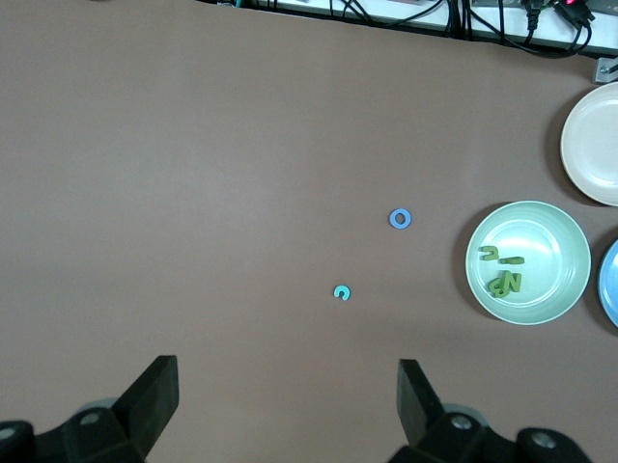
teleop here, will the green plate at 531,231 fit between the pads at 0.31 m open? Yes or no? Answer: Yes
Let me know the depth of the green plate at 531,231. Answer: Roughly 0.607 m from the viewpoint.
